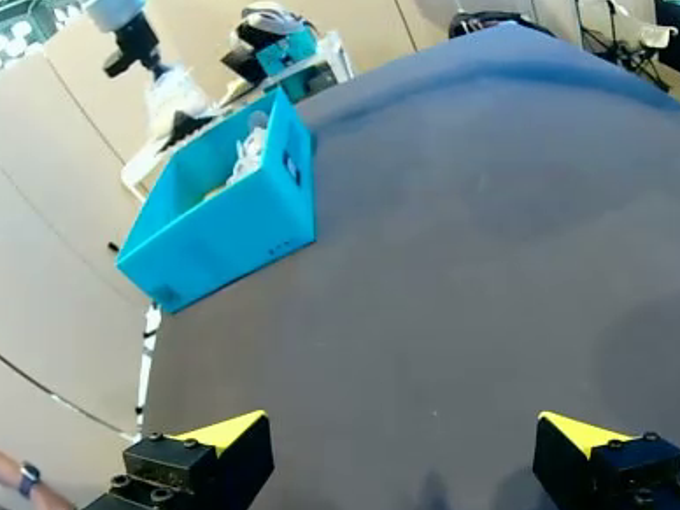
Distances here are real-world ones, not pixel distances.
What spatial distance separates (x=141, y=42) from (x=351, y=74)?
1706mm

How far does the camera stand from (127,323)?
71.80 inches

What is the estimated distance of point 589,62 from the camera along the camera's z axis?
55.4 centimetres

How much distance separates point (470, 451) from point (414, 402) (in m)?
0.070

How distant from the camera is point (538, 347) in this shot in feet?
0.925

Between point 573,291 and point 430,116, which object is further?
point 430,116

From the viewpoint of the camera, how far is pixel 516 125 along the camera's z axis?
50.8 centimetres

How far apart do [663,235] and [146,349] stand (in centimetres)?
224.3

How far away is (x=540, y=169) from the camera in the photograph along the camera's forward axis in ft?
1.382

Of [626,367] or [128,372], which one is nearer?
[626,367]

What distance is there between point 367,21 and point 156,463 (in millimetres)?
2481

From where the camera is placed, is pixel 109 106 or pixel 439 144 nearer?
pixel 439 144

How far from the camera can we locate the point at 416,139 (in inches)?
23.61

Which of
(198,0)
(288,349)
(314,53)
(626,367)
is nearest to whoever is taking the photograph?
(626,367)

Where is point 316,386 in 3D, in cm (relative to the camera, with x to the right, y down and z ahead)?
(-2.7, 13.5, 36.9)

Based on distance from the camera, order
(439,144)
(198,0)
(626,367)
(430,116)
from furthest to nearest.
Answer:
(198,0), (430,116), (439,144), (626,367)

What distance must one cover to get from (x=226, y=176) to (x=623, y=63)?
2375 mm

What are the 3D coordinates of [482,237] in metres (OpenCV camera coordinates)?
(0.159, -0.021, 0.393)

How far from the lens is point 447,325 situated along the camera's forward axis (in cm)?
34.4

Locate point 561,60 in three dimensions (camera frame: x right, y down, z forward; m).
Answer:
(0.441, -0.424, 0.599)

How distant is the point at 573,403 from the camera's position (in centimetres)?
23.5

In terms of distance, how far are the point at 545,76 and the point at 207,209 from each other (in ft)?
2.089

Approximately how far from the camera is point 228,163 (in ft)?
2.690
